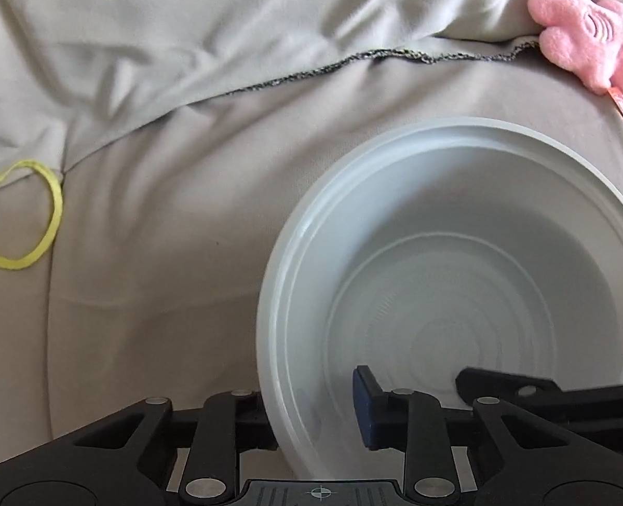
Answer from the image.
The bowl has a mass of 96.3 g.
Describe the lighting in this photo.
The lighting is soft and fairly dim, with a gentle shadow inside the bowl.
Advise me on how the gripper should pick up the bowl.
Pinch the bowl's wall at the rim with one finger inside and one outside, using gentle force so it doesn't bend.
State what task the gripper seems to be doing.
It seems to be grasping or positioning a bowl by its rim on a fabric-covered surface.
What is the range offset of the pink plush toy @ (603, 43) behind the white plastic bowl @ (464, 261)? Use cm.
14.8 cm.
Depth comparison between the spot at (81, 493) and the spot at (224, 277): which is farther?
The spot at (224, 277).
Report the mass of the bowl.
The bowl has a mass of 96.3 g.
What depth does the camera see the spot at (162, 253) at? Use cm.
28.6 cm.
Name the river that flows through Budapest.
The Danube
